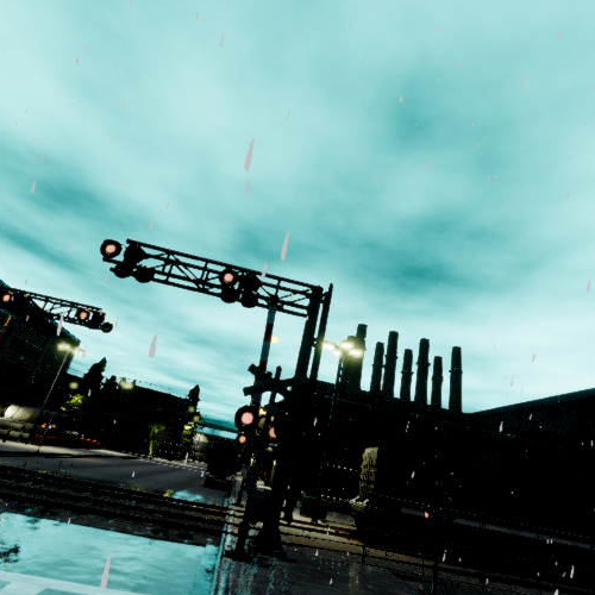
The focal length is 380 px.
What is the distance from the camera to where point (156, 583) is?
7656 mm

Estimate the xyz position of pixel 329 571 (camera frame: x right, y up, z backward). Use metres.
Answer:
(0.88, -7.55, -10.12)

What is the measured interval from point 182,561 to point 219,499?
17.3m

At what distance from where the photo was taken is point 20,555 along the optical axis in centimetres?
786

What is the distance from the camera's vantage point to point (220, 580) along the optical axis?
7.64m

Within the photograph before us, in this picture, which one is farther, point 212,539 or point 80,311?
point 80,311

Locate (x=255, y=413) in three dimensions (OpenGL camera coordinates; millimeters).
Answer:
(-1169, -3371, -10752)

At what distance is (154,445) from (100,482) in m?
58.8

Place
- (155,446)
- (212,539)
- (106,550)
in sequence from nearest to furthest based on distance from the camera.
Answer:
(106,550) → (212,539) → (155,446)

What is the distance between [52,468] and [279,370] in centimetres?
2126

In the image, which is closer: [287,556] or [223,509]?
[287,556]

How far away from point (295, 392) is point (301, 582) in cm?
550

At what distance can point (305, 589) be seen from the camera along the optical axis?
8.15 metres

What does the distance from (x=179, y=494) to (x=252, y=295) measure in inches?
654

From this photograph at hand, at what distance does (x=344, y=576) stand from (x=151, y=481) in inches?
900

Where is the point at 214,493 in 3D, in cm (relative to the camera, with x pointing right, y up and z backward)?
(-619, -1505, -2865)

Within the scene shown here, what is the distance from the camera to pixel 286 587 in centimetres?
806

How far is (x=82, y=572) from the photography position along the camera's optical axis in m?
7.50

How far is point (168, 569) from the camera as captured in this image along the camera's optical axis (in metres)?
8.70

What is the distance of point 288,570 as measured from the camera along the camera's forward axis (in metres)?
9.46

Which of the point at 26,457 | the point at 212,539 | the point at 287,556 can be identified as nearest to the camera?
the point at 287,556

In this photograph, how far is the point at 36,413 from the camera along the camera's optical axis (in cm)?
4657

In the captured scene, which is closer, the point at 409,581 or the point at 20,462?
the point at 409,581
